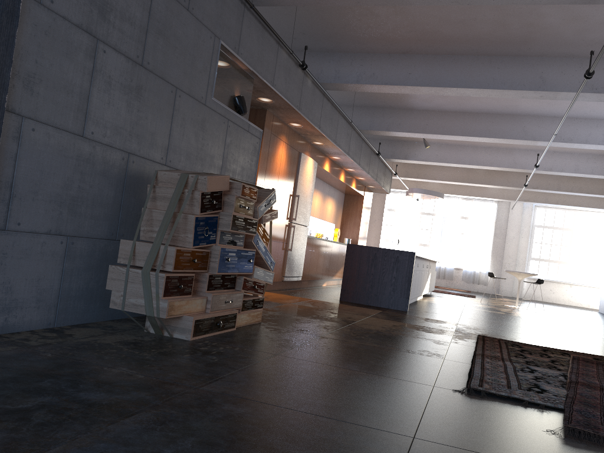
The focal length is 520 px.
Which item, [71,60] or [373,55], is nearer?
[71,60]

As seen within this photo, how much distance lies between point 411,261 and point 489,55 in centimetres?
331

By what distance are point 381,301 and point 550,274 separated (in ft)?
48.1

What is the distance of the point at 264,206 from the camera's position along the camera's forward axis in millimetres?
4815

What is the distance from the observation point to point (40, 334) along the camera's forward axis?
3.34 meters

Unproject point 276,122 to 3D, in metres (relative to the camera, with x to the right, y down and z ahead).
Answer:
(-0.74, -1.76, 8.01)

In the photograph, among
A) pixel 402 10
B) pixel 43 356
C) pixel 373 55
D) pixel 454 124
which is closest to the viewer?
pixel 43 356

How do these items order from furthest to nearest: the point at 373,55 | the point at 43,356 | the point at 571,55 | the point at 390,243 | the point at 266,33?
the point at 390,243, the point at 373,55, the point at 571,55, the point at 266,33, the point at 43,356

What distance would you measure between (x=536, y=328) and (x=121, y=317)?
6712 millimetres

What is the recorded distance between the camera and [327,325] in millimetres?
5489

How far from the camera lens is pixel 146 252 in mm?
3747

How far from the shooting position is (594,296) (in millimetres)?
20151

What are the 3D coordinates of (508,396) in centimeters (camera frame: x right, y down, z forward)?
(116, 100, 329)

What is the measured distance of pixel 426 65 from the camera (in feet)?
26.2

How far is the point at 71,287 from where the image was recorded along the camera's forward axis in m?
3.70

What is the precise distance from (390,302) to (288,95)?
11.9ft

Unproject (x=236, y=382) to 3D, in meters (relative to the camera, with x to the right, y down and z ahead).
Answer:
(-0.48, 0.78, 2.83)

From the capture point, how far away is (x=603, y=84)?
23.8 feet

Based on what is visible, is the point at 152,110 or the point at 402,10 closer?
the point at 152,110

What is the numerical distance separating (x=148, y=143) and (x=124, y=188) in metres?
0.47

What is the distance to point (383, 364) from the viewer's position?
12.7 feet

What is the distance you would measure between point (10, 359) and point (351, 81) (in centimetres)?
672

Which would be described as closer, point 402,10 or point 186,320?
point 186,320
